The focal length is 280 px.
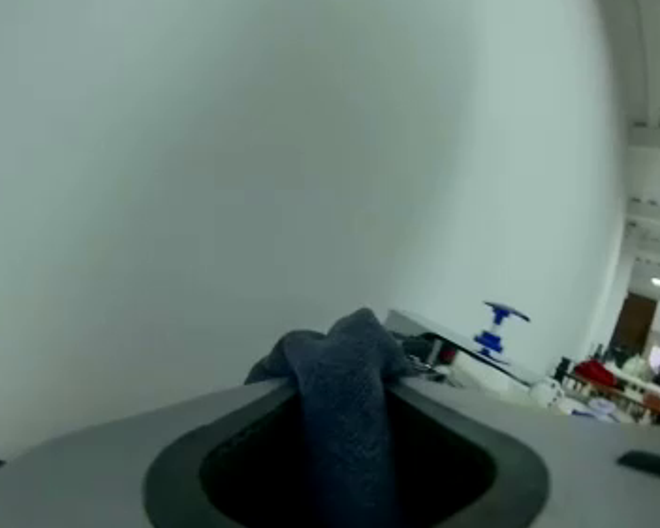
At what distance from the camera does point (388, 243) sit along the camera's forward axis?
247mm

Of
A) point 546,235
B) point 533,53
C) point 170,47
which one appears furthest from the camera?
point 546,235

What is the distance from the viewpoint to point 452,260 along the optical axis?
316 millimetres

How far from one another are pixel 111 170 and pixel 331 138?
0.138 metres

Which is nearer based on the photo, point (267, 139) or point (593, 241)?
point (267, 139)

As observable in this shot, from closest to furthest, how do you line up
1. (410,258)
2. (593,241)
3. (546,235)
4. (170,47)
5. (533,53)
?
(170,47) → (410,258) → (533,53) → (546,235) → (593,241)

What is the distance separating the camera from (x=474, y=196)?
0.311 m

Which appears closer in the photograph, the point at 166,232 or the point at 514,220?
the point at 166,232

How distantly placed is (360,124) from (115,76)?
160 millimetres

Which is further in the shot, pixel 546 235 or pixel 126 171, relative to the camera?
pixel 546 235

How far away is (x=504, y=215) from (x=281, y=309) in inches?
13.92

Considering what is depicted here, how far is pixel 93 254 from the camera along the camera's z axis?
4.99 inches

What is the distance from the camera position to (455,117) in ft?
0.838

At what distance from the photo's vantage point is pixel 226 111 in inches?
5.63

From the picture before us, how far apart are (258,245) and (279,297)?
0.043m

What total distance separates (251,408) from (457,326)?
359mm

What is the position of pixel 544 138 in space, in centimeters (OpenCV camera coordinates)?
(39.3, -22.4, 41.1)

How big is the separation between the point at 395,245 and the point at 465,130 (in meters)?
0.155

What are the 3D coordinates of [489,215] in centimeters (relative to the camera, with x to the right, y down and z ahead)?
(21.5, -6.3, 34.5)

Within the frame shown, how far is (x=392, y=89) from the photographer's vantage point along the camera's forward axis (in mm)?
202

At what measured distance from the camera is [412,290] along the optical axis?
0.945 ft

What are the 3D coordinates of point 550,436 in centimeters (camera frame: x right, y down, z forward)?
(5.2, 4.3, 5.3)

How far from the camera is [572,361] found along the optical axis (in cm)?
99.1
